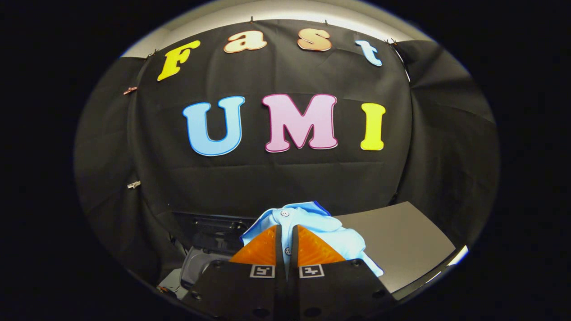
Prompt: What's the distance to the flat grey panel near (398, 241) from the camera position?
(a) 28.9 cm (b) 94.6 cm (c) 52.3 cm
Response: (a) 28.9 cm

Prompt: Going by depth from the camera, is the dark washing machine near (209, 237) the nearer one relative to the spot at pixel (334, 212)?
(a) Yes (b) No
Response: (a) Yes

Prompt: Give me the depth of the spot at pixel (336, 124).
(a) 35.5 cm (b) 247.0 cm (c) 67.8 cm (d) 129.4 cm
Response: (c) 67.8 cm

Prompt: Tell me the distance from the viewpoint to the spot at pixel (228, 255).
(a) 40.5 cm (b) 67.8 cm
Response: (a) 40.5 cm

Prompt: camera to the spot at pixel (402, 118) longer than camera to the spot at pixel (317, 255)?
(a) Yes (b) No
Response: (a) Yes

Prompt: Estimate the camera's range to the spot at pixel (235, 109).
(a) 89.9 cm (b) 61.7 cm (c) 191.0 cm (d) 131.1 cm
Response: (b) 61.7 cm

